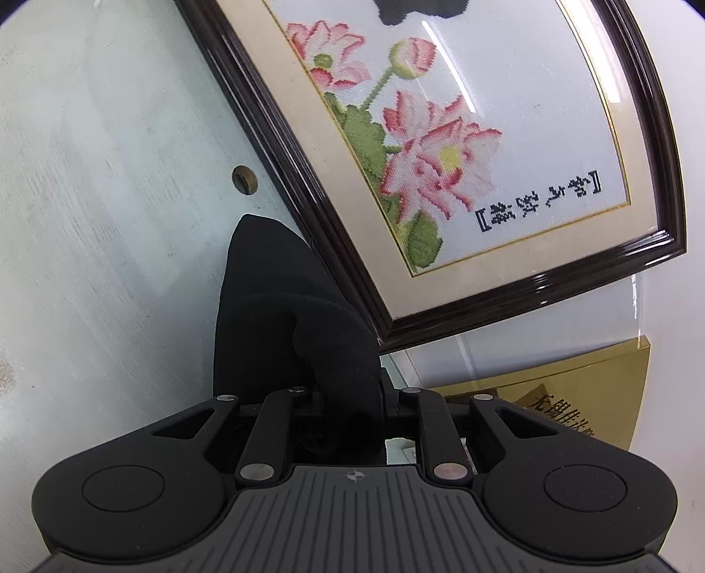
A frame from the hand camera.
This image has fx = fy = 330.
(1) Quick one: depth of the point at x=110, y=176? Measure in inches. Round it.
Solution: 8 inches
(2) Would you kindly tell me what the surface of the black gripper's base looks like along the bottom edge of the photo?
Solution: It has a row of parallel ridges.
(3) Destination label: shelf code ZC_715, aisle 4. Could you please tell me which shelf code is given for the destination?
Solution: The shelf code is ZC_715.
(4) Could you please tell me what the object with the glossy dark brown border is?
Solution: It is a framed picture.
(5) Work out how far pixel x=403, y=132 is from the camera's viewpoint. Measure in inches. Round it.
Solution: 12 inches
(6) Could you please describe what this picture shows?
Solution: A black gripper is in front of a dark, soft-looking item, with a framed floral picture and a gold-coloured item with dark writing nearby on a pale surface.
